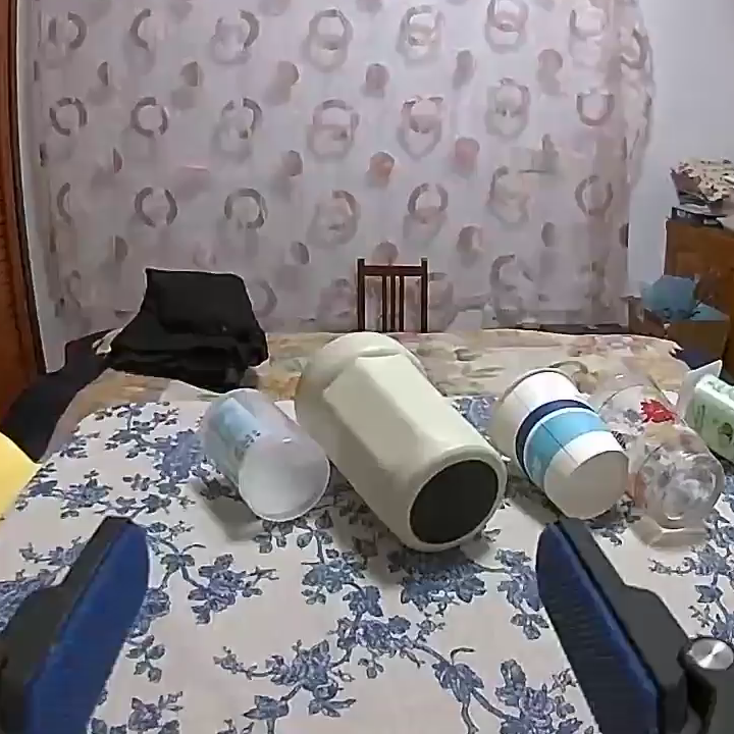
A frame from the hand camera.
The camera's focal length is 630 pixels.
(1) If you stood in front of the camera facing into its lens, which hand would be on the side of the green mug: right or left?
Solution: Left
(2) A person stands across from the camera looking straight at it. To that person, is the frosted plastic cup on the left or right side of the green mug?
Solution: Right
